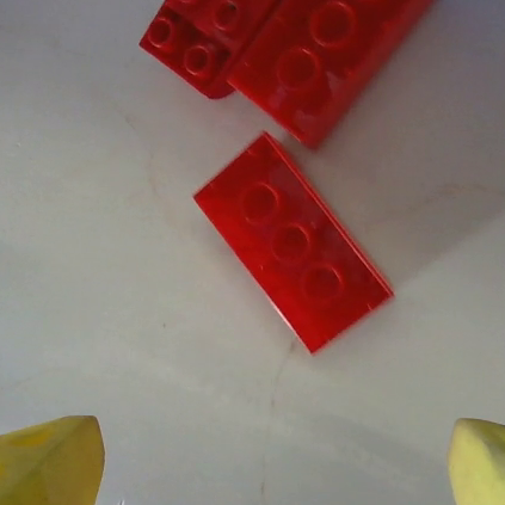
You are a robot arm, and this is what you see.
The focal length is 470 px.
With y measured downward from the top of the image, whose center has the higher y number, the reds @ (296,35) or the single brick @ (293,239)?

the single brick

If a scanner read this picture from top to bottom, which of the reds @ (296,35) or the single brick @ (293,239) would get scanned last?

the single brick

